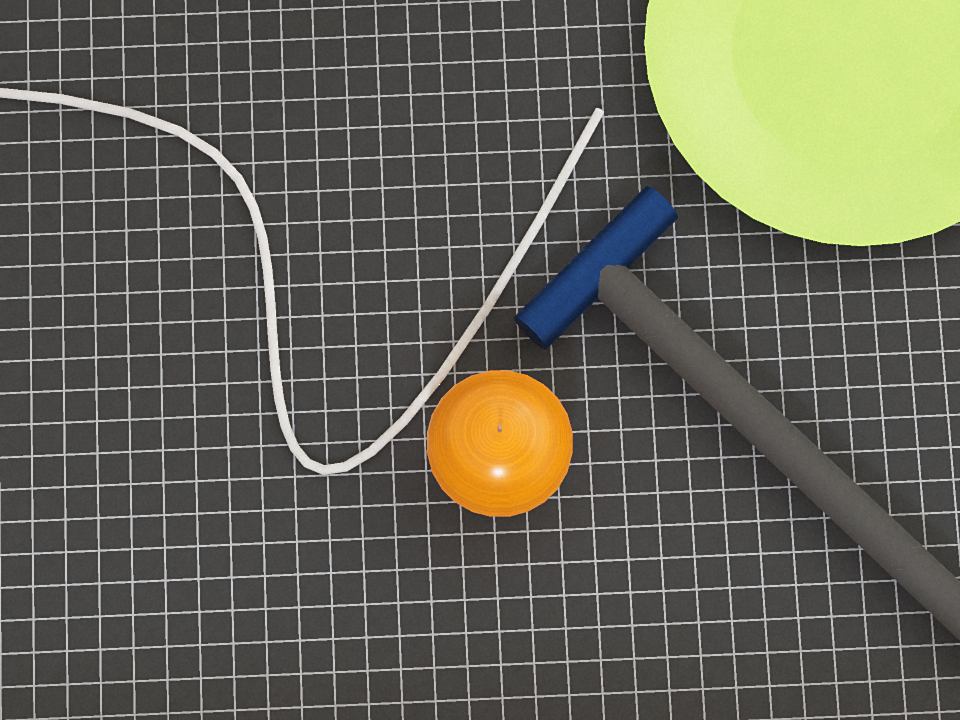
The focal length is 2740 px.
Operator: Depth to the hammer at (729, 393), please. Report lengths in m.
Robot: Roughly 1.57 m.
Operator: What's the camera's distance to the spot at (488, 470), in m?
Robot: Roughly 1.51 m.
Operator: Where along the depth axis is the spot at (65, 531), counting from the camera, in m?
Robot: About 1.58 m.
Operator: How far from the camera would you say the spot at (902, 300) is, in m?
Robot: Looks like 1.60 m.
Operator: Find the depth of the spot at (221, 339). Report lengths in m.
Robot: I'd estimate 1.60 m.
